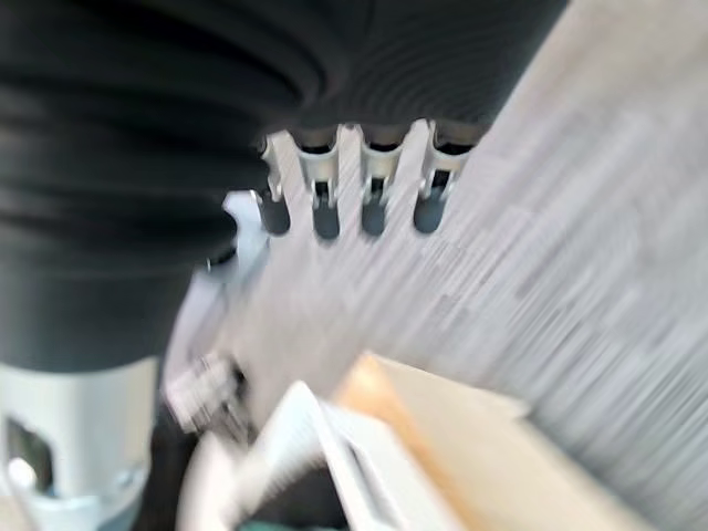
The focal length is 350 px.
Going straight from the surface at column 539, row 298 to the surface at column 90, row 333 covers 73 cm.
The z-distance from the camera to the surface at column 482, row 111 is 9 cm.
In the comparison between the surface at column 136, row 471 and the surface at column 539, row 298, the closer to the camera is the surface at column 136, row 471.
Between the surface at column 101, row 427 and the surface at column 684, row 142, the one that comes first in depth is the surface at column 101, row 427.
